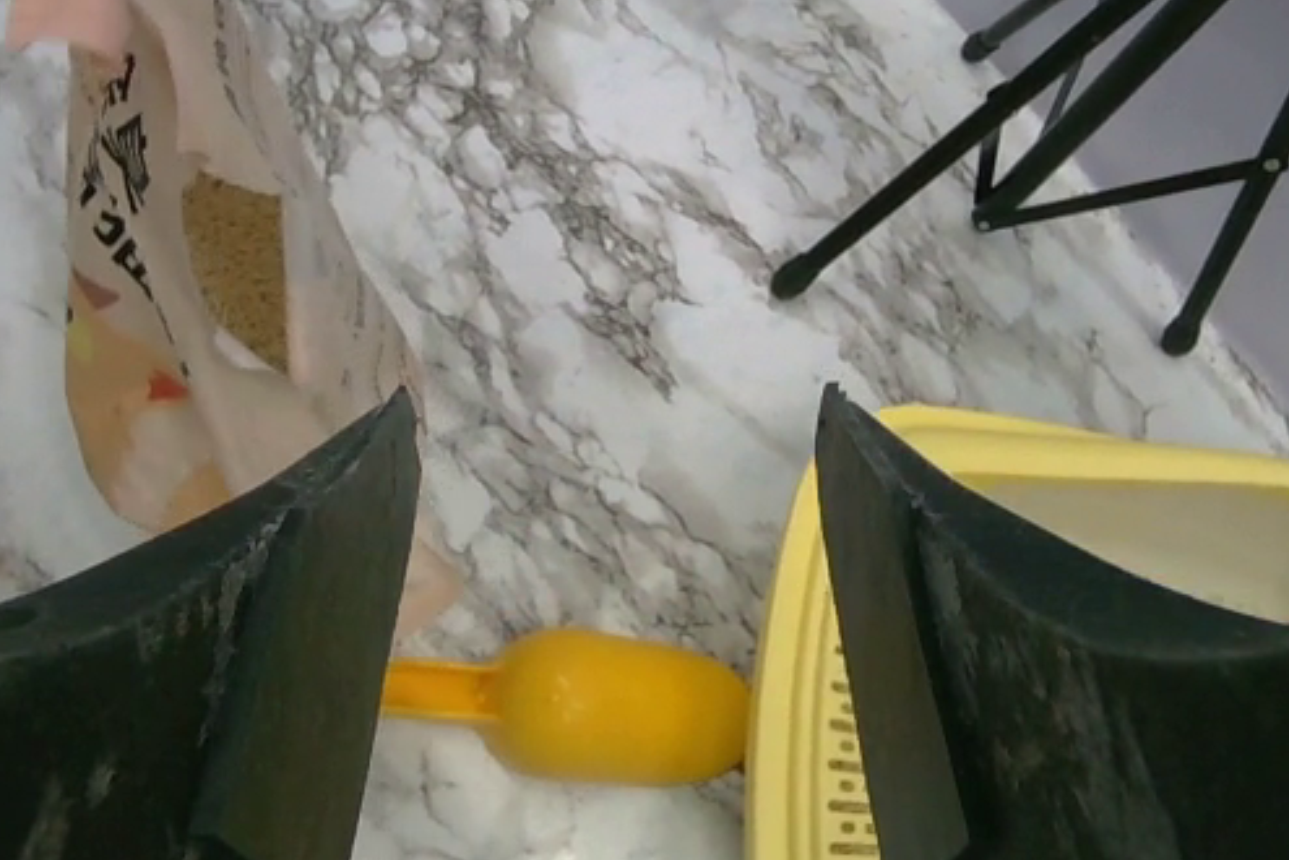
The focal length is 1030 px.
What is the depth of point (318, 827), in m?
0.102
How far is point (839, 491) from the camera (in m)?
0.130
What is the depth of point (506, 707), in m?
0.402
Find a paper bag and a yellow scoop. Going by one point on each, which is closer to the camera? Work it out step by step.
Paper bag: pixel (230, 334), depth ≈ 26.3 cm
Yellow scoop: pixel (579, 704), depth ≈ 39.9 cm
Compare the depths: 26.3 < 39.9
Closer to the camera: paper bag
